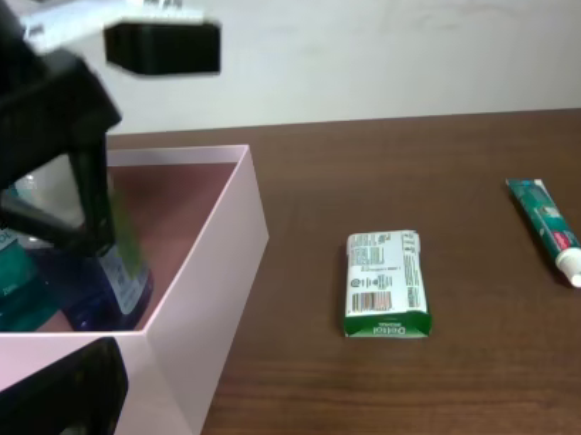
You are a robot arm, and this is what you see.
With zero at the image's left edge, would a horizontal ruler reading at the green soap packet near column 385, row 287 exceed one at the teal toothpaste tube?
Answer:
No
If a robot told to pick up whichever of the teal toothpaste tube or the green soap packet near column 385, row 287 is on the right grabbed the wrong one, which did it grab?
Answer:
The green soap packet
